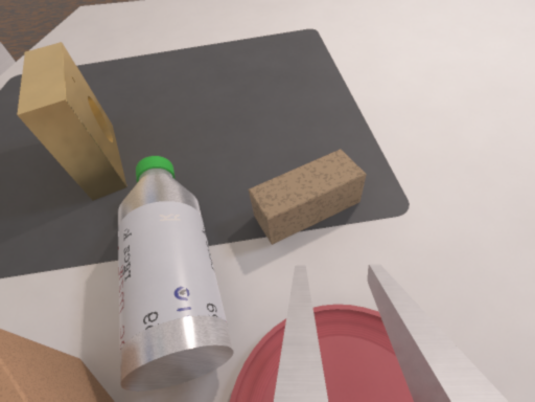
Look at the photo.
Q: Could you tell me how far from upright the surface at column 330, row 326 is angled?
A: 69°
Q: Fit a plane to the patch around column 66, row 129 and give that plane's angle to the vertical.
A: 0°
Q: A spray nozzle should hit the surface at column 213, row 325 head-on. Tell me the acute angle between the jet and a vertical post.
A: 58°
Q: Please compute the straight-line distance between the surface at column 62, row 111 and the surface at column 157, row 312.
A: 6.6 inches
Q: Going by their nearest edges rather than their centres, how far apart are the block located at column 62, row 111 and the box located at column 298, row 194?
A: 5.1 inches
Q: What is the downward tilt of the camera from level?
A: 51°
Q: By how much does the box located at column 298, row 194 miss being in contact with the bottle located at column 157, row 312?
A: 1.5 inches
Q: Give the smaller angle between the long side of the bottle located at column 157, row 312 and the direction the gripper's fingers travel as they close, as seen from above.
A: 71°
